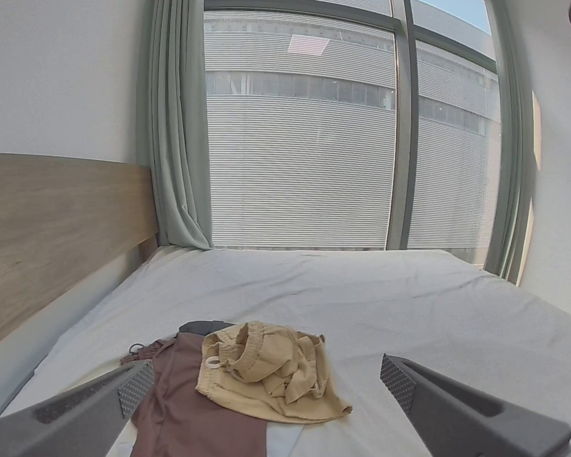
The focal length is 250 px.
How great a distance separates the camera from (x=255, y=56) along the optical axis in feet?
4.575

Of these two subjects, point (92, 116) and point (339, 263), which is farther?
point (339, 263)

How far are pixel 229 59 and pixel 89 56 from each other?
0.919 metres

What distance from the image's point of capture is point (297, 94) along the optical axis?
148.7 centimetres

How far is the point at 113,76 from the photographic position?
844 mm

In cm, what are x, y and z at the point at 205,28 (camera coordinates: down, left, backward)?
(-131.7, 49.3, -129.5)

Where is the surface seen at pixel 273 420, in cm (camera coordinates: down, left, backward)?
(33.0, 1.4, -35.4)

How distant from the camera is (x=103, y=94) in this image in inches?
30.87

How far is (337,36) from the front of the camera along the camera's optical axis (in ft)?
4.800

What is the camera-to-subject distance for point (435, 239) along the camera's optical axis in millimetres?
1730

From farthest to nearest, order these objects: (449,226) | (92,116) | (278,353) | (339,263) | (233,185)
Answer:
(449,226) > (233,185) > (339,263) > (92,116) > (278,353)

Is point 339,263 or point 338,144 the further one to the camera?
point 338,144

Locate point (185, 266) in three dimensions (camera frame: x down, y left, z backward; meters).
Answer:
(0.173, 0.458, -1.065)

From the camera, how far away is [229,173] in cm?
148.3

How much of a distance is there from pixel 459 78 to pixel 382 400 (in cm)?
228.5

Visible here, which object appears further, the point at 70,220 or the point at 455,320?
the point at 455,320

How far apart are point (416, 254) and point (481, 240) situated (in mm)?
858

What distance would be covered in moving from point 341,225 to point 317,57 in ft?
3.788

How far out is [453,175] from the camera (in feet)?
5.488

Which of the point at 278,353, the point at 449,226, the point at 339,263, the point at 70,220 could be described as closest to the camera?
the point at 278,353

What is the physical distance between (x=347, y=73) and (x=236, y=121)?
0.834m

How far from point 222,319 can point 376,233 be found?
138.7 cm

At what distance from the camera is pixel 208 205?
137.3 centimetres
